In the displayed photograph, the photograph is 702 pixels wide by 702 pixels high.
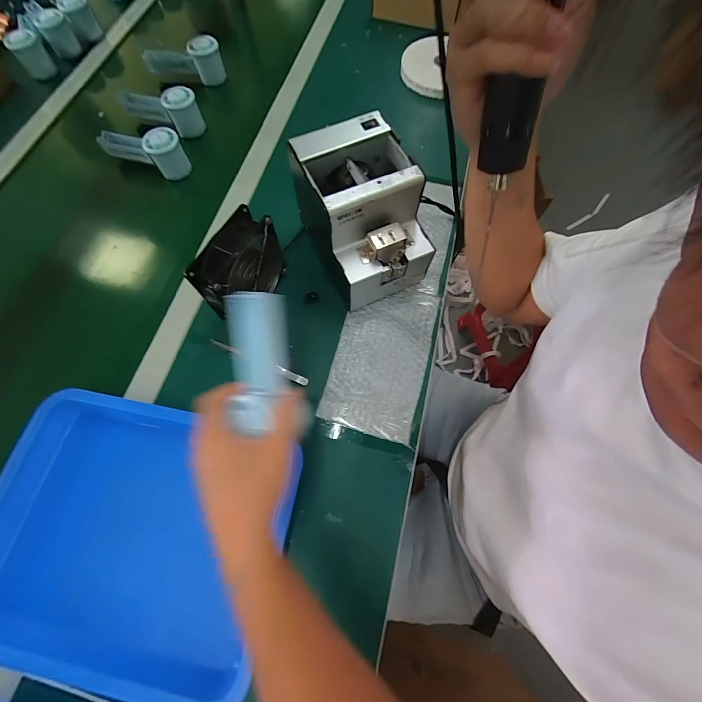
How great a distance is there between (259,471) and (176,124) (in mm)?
664

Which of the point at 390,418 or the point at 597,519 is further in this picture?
the point at 390,418

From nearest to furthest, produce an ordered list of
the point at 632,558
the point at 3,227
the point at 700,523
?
1. the point at 700,523
2. the point at 632,558
3. the point at 3,227

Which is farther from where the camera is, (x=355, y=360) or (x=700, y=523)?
(x=355, y=360)

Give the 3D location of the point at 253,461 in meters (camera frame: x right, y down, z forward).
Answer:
(-0.074, 0.085, 0.245)

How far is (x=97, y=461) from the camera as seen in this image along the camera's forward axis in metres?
0.394

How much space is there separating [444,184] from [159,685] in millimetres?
742

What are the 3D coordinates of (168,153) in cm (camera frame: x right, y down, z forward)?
(-30.5, -32.9, 53.4)

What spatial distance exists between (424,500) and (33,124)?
1.221 m

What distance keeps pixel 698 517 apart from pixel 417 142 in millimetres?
715

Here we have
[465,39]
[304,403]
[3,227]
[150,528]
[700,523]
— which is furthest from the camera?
[3,227]

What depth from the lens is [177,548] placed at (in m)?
0.391

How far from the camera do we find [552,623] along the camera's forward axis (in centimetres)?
20.0

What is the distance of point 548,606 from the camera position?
0.685ft

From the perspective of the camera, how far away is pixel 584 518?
212 mm

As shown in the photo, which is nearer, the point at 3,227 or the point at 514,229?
the point at 514,229

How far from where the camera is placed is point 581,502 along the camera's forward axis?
22.0 cm

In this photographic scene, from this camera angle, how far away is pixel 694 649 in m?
0.139

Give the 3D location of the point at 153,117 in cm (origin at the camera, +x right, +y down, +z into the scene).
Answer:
(-38.3, -45.2, 62.0)

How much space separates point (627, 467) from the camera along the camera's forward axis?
19.7 centimetres

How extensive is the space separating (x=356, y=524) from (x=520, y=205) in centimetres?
38.4

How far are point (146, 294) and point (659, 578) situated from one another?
5.012 ft

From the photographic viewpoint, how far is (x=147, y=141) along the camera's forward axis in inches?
20.70
